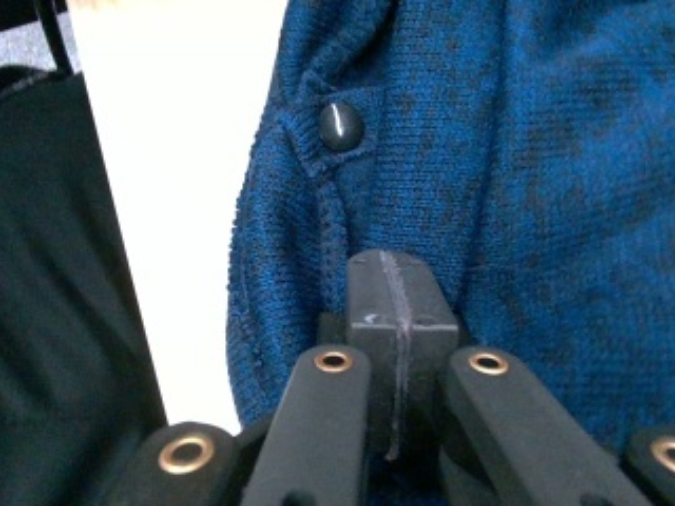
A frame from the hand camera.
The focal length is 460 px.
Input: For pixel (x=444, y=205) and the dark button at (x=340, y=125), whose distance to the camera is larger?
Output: The dark button at (x=340, y=125).
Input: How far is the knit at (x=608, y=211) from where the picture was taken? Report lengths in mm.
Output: Approx. 105 millimetres.
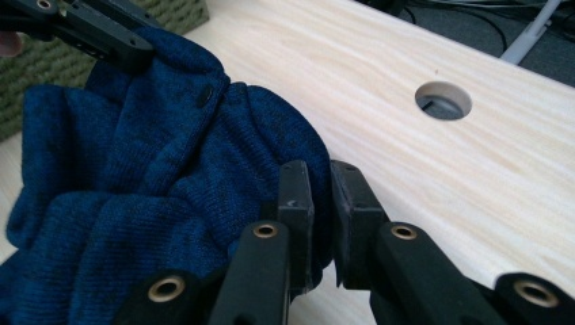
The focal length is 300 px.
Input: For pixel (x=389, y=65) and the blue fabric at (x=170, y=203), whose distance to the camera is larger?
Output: Pixel (x=389, y=65).
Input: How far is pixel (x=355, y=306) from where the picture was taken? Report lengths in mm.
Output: Approx. 190 millimetres.
